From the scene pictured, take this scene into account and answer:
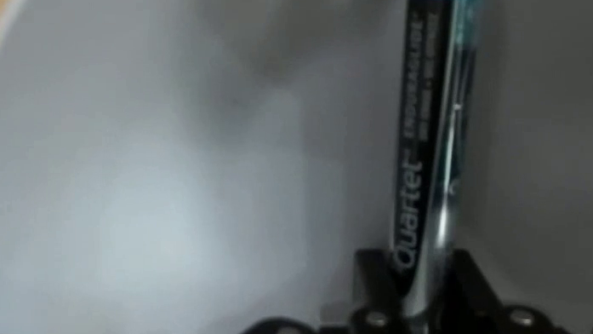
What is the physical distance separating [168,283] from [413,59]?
0.08 meters

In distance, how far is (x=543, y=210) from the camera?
0.17 m

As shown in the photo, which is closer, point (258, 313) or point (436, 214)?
point (436, 214)

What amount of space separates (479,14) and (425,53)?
0.01m

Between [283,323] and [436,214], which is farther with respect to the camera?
[436,214]

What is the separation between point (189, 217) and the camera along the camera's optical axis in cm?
15.7

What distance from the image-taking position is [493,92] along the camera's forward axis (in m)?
0.16

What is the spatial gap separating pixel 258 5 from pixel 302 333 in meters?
0.07

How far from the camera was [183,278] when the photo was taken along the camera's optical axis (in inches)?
6.28

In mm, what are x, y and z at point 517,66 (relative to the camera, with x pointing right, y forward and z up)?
(53, 154, 24)

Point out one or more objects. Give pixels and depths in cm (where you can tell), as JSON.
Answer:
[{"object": "bowl", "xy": [132, 169]}, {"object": "marker", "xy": [429, 101], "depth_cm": 13.6}]

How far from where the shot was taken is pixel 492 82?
6.15 inches

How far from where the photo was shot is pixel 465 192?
0.547 ft

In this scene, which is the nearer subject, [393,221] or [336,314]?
[393,221]

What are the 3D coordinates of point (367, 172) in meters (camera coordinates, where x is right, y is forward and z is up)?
(0.019, 0.164, -0.002)

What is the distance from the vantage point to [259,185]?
0.531ft

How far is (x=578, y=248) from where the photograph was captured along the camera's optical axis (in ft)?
0.54

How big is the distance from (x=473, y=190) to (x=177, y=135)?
0.08m
